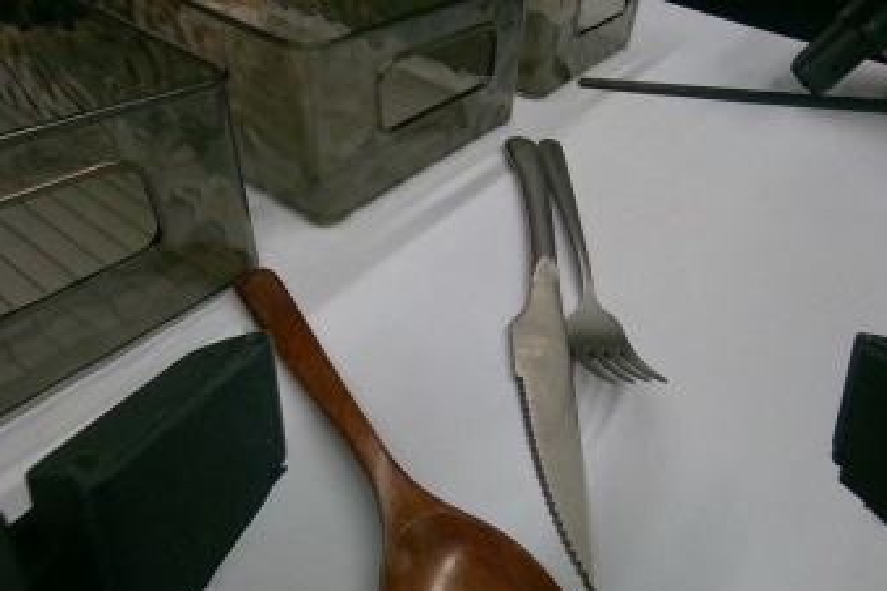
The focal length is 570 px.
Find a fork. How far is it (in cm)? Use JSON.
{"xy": [603, 346], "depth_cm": 21.2}
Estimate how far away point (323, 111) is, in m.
0.213
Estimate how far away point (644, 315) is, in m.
0.232
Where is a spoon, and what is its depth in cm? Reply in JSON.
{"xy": [464, 579], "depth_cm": 13.6}
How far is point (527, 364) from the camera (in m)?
0.202
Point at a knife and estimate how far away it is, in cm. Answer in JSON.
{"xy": [540, 346], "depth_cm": 20.8}
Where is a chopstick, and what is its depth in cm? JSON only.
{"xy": [843, 103], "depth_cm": 41.0}
